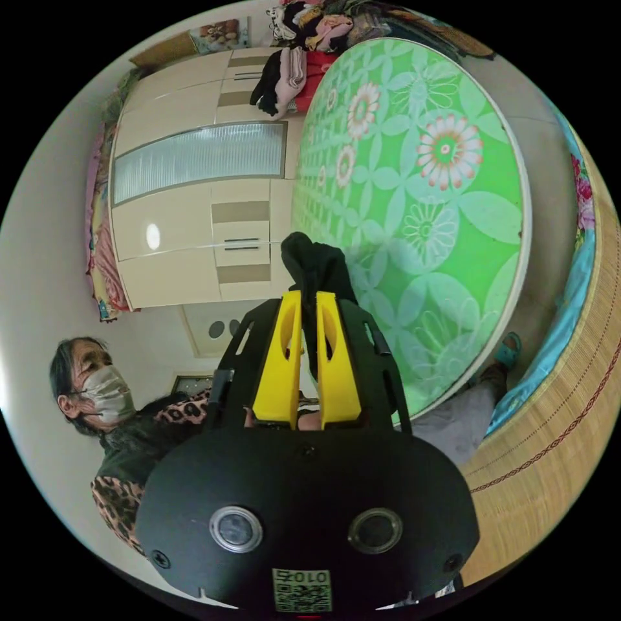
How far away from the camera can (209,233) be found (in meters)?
1.088

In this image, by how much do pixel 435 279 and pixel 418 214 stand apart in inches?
2.53

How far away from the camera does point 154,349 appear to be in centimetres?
219.8

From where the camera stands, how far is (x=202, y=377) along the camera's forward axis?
2.409 m

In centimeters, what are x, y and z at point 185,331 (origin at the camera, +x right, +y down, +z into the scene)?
(-180.7, 20.6, 220.3)

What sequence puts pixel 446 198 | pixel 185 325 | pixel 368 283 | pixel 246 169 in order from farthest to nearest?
1. pixel 185 325
2. pixel 246 169
3. pixel 368 283
4. pixel 446 198

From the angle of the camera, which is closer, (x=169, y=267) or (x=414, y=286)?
(x=414, y=286)

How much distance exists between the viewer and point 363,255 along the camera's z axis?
0.829 ft

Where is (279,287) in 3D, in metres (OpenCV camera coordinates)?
(-0.263, -0.239, 1.442)

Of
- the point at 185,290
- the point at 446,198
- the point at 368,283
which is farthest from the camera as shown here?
the point at 185,290

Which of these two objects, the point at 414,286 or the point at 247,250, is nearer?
the point at 414,286

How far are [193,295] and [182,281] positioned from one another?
0.510 feet

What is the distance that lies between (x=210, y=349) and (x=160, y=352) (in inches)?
34.76

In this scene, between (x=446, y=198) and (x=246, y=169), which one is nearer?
(x=446, y=198)

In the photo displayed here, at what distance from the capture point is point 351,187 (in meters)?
0.255

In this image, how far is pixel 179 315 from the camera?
2059 mm

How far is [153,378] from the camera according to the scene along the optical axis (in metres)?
2.108

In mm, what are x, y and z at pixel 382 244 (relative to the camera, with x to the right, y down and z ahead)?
(89, -90, 206)

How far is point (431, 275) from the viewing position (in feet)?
0.458

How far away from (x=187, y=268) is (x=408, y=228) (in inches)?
59.06

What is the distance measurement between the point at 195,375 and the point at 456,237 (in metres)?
3.148

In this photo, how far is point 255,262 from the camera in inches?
50.55

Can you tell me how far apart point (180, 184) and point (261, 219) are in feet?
2.210
